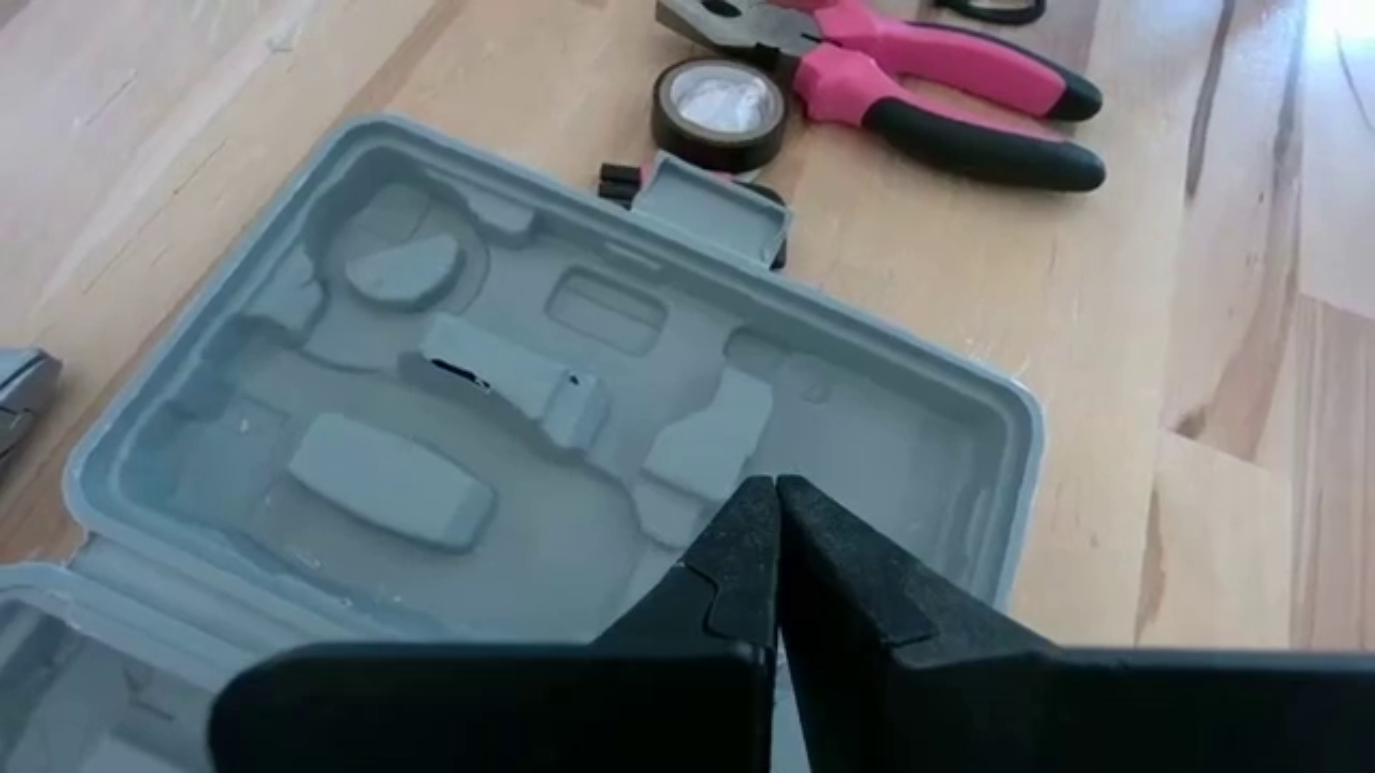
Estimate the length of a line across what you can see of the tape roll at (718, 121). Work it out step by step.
Physical size ~ 4.3 cm
Edge pixels: (653, 103), (784, 125)
Size in the image = sqrt((784 - 653)**2 + (125 - 103)**2) = 133 px
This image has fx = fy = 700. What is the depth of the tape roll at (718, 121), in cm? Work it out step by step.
Depth = focal length * physical size / size in the image = 700 * 4.3 / 133 = 22.6 cm
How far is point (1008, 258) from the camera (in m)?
0.231
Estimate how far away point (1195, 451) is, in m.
0.212
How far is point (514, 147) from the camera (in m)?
0.224
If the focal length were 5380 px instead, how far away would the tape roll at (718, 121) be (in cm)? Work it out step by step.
Depth = focal length * physical size / size in the image = 5380 * 4.3 / 133 = 173.9 cm
